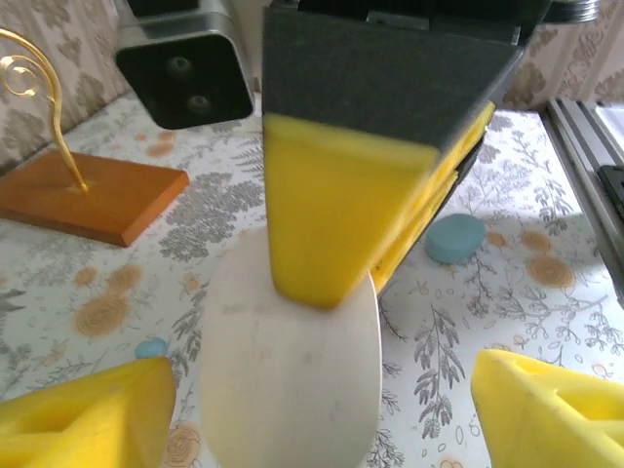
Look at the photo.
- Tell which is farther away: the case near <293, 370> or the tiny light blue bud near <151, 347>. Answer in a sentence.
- Between the case near <293, 370> and the tiny light blue bud near <151, 347>, the one lying at greater depth is the tiny light blue bud.
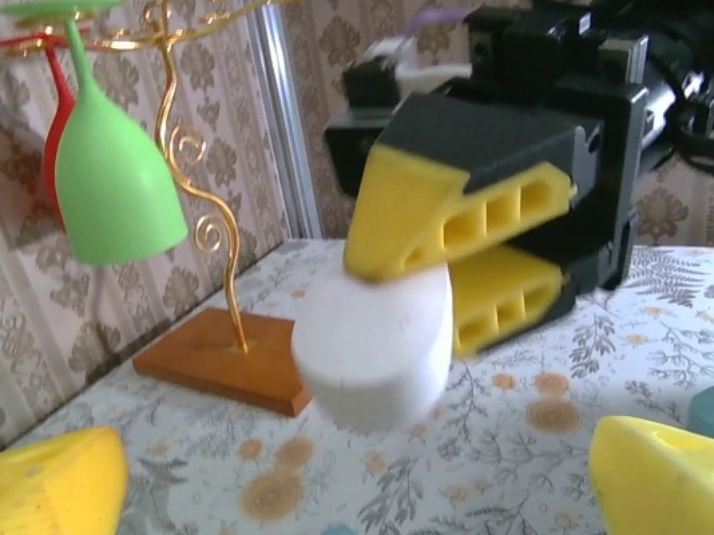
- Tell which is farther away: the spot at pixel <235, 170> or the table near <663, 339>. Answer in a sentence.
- Between the spot at pixel <235, 170> and the table near <663, 339>, the one lying at greater depth is the spot at pixel <235, 170>.
